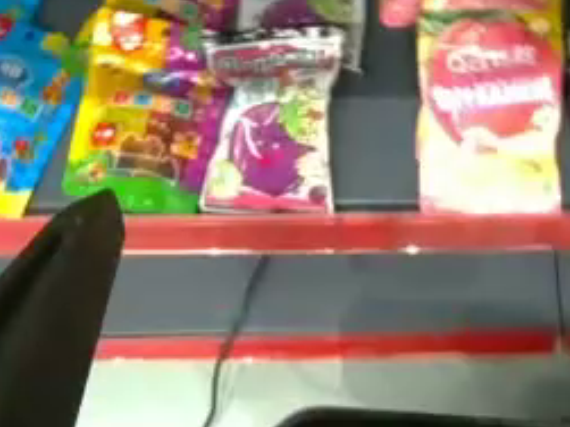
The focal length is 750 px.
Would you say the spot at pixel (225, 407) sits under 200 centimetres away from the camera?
yes

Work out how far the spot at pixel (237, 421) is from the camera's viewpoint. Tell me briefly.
The estimated depth of the spot at pixel (237, 421) from the camera is 105.4 centimetres.

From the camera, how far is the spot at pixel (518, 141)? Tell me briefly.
From the lens, the spot at pixel (518, 141) is about 57.5 centimetres away.

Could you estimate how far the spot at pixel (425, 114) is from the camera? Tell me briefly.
The spot at pixel (425, 114) appears at a camera distance of 59.1 centimetres.

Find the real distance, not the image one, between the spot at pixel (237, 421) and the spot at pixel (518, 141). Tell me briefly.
Going straight from the spot at pixel (237, 421) to the spot at pixel (518, 141) covers 64.3 centimetres.

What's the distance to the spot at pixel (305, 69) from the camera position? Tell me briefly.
The range from the camera to the spot at pixel (305, 69) is 59.4 centimetres.

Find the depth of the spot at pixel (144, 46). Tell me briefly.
Relative to the camera, the spot at pixel (144, 46) sits at a depth of 63.6 centimetres.

